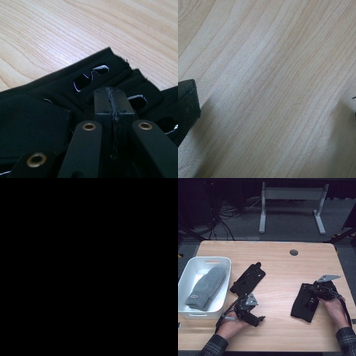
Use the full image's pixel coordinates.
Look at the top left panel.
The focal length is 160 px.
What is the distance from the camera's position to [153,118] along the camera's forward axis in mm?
92

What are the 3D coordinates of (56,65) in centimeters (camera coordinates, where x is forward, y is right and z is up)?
(13.9, -2.7, 2.0)

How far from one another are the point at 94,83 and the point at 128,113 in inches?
1.71

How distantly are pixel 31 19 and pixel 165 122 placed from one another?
0.512 ft

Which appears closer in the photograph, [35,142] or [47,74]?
[35,142]

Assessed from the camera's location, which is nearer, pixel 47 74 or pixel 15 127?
pixel 15 127

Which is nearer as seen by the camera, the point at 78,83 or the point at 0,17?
the point at 78,83

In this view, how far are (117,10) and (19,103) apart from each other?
133 mm

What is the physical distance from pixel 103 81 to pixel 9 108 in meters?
0.062

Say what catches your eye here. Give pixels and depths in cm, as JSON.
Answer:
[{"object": "black glove", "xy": [12, 126], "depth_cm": 9.8}]

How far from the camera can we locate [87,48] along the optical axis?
146 millimetres

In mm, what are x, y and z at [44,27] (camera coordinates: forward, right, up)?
(161, -44, 61)

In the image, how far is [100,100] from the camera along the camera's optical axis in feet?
0.285

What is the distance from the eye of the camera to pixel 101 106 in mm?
80

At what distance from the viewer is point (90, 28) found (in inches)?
6.19

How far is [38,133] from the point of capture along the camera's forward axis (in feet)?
0.313

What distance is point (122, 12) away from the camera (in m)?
0.165

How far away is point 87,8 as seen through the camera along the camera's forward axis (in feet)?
0.559
